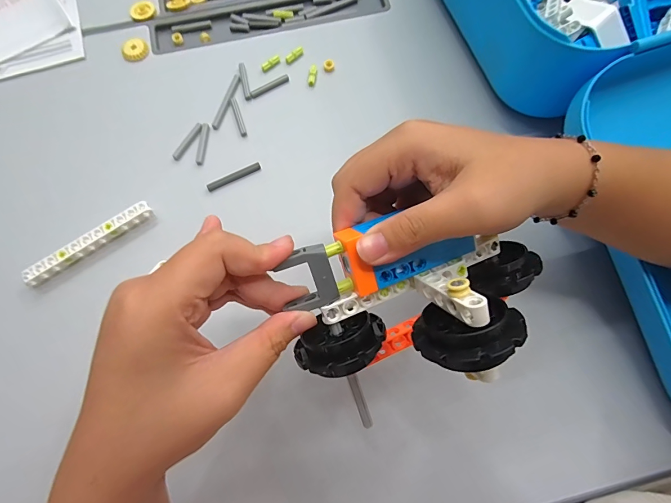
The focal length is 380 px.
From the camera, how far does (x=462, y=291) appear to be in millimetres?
165

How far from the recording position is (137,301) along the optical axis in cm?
14.6

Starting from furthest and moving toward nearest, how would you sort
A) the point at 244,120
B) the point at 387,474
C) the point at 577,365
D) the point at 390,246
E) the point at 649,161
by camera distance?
the point at 244,120, the point at 577,365, the point at 387,474, the point at 649,161, the point at 390,246

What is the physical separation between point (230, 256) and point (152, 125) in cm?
25.2

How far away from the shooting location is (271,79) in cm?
36.1

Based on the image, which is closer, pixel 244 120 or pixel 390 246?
pixel 390 246

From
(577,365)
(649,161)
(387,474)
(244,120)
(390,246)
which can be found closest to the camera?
(390,246)

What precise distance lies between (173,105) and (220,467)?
30.9 centimetres

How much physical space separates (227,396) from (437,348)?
0.09 m

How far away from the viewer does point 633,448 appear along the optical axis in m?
0.28

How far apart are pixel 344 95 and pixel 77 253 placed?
0.880 feet

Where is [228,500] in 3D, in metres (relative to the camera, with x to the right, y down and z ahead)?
(-0.075, 0.174, 0.265)

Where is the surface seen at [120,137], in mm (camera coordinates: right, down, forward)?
(-194, -103, 344)

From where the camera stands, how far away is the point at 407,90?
0.36 metres

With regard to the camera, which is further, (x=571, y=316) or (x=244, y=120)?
(x=244, y=120)

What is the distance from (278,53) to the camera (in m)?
0.37

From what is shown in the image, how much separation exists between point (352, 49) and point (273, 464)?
371 millimetres

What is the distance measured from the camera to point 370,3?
0.39 m

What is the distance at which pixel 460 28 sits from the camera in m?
0.36

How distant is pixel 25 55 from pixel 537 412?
1.803ft

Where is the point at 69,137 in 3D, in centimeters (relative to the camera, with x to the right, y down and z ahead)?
(-24.0, -10.3, 34.3)

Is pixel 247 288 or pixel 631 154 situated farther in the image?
pixel 631 154

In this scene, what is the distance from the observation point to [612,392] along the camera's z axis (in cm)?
28.9
